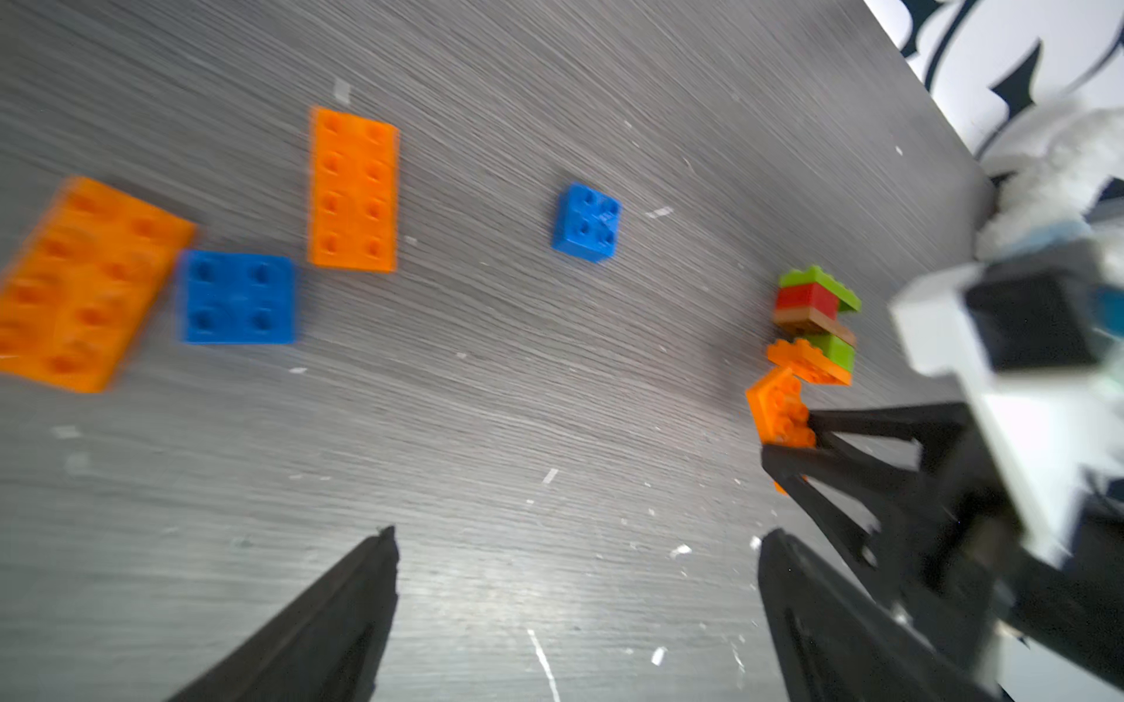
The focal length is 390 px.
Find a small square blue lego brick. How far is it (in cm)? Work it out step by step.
Pixel: (236, 288)
Edge pixels: (236, 254), (236, 343)
Size in the image = 343 − 254 = 89 px
Actual size ≈ 3.1 cm
Depth = focal length × actual size / size in the image = 390 × 3.1 / 89 = 13.6 cm
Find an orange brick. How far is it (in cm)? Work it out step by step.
Pixel: (353, 208)
Edge pixels: (351, 268), (355, 115)
Size in the image = √((355 − 351)² + (268 − 115)²) = 153 px
Actual size ≈ 6.3 cm
Depth = focal length × actual size / size in the image = 390 × 6.3 / 153 = 16.1 cm
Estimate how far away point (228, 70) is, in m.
0.161
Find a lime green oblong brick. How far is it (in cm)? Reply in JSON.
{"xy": [798, 276], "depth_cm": 30.6}
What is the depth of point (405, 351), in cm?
18.8
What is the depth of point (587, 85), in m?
0.243
